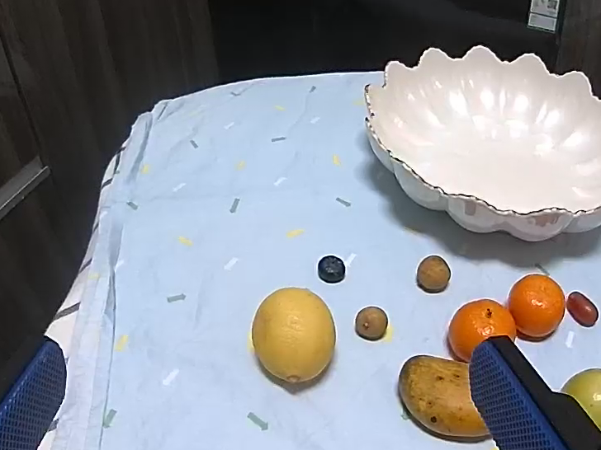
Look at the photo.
Operator: Does the lemon exceed the width that fits between gripper fingers opened to 10 cm?
Robot: no
Operator: Reply with right or left: which side of the mango is the blueberry on in the image?
Robot: left
Operator: For the blueberry to reach the green apple, which depth direction relative to the camera is needed: farther or closer?
Robot: closer
Operator: Which way, right or left, should the empty white scalloped bowl at pixel (506,138) be shifted to be centred horizontally in the image?
Robot: left
Operator: If the green apple stays put, does the empty white scalloped bowl at pixel (506,138) need a nudge closer to the camera or farther from the camera to meet it?
Robot: closer
